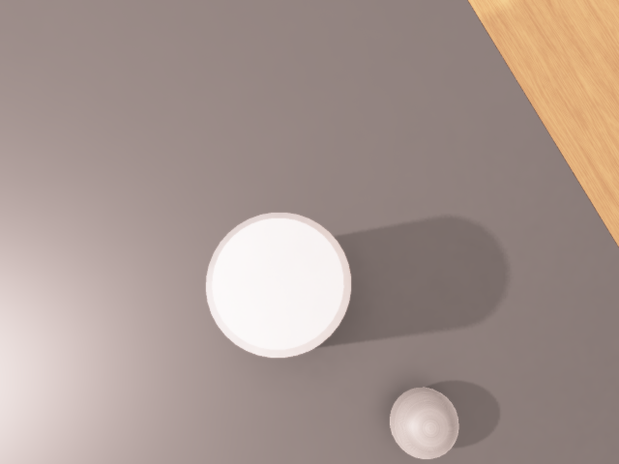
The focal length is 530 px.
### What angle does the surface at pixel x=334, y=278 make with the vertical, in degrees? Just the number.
90

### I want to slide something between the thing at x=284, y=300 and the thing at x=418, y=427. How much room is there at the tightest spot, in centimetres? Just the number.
6.0

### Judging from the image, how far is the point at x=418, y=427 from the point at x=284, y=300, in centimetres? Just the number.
12.5

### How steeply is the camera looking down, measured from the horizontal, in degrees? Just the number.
79

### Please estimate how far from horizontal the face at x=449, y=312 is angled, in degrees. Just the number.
0

